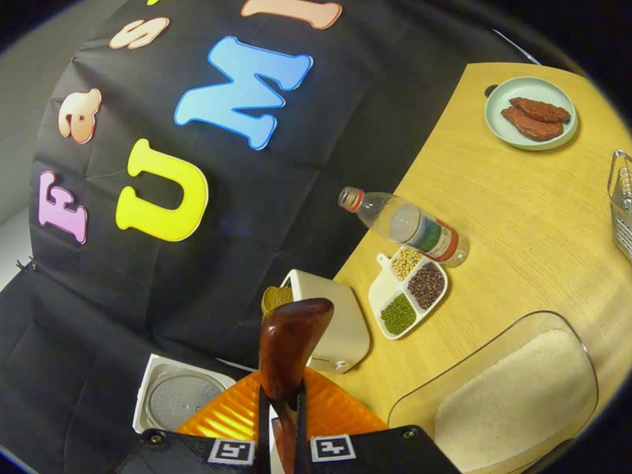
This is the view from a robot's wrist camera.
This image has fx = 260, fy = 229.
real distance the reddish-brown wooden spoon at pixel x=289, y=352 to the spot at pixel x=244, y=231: 27.1 inches.
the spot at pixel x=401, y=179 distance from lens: 27.2 inches.
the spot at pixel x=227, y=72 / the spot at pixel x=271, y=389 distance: 30.0 inches.
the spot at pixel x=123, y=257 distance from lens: 28.4 inches.
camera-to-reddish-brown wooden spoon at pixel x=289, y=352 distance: 3.5 inches.
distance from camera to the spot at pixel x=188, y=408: 15.4 inches.
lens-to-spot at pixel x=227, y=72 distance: 20.8 inches.
